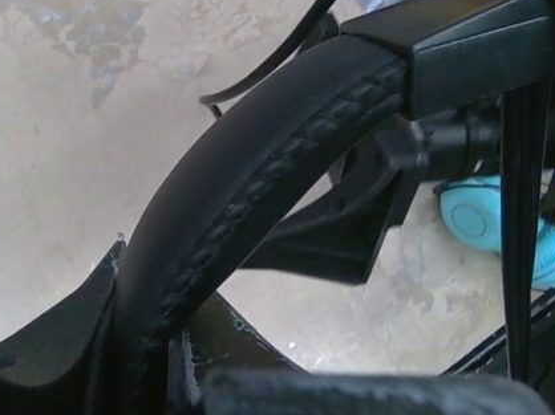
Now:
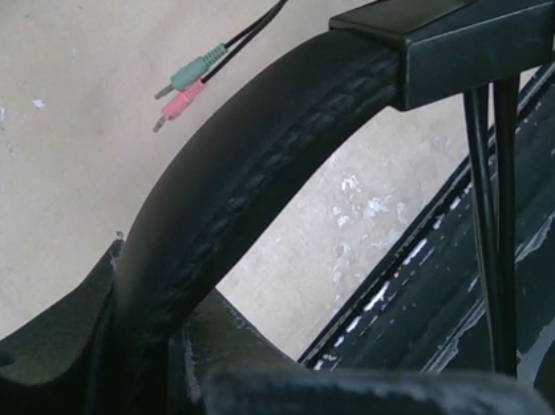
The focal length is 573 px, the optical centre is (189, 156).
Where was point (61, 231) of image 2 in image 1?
hidden
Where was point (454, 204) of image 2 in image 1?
out of view
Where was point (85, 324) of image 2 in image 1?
on the gripper
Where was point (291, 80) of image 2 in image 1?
on the gripper
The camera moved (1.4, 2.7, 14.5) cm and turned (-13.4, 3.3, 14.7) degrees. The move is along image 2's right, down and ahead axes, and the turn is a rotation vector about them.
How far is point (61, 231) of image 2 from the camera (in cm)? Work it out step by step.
Match in image 1: hidden, so can't triangulate
Depth ≈ 34.1 cm
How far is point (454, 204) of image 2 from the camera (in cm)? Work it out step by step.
Match in image 1: out of view, so can't triangulate
Depth ≈ 39.7 cm
